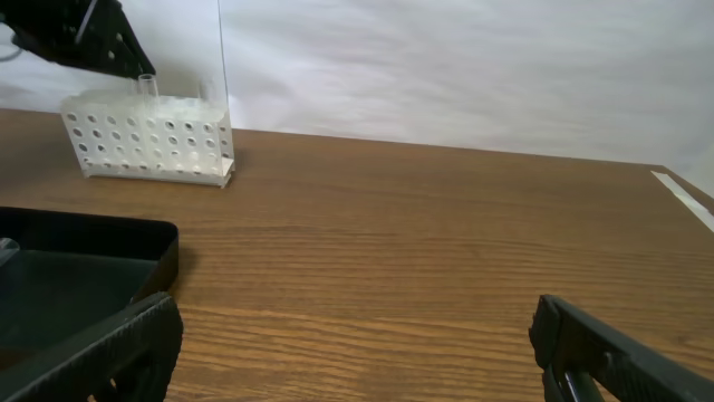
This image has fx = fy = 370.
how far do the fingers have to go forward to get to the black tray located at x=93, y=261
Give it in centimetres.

16.1

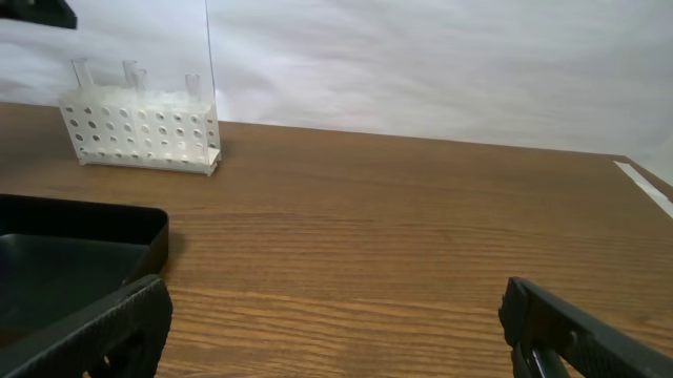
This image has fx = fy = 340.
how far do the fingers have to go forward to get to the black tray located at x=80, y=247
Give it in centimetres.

15.9

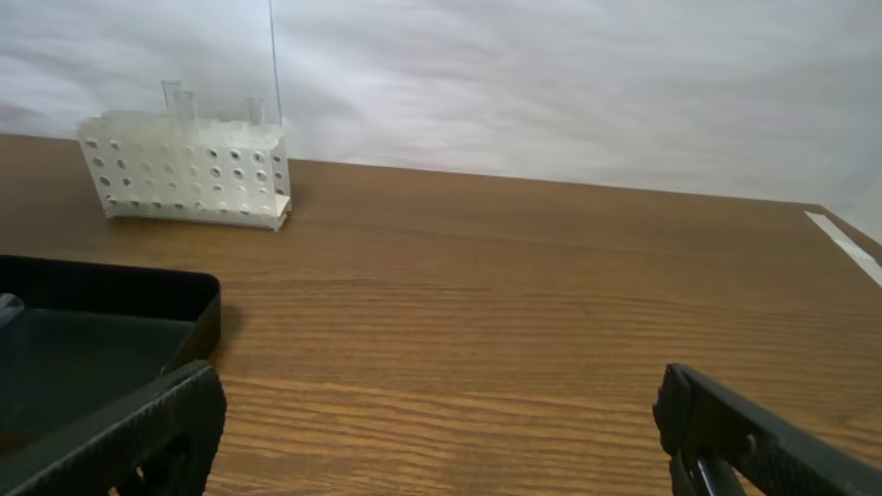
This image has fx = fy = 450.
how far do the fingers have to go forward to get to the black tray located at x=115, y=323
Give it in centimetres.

16.2

